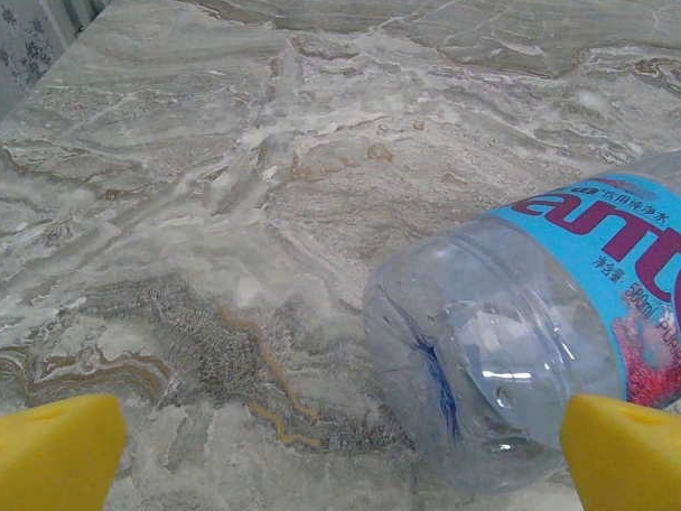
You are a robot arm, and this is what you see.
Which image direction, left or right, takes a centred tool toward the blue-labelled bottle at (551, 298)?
right

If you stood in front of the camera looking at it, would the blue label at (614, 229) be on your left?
yes

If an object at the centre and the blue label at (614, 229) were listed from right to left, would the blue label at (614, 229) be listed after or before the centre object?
before

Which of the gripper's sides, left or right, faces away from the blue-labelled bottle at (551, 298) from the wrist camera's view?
left

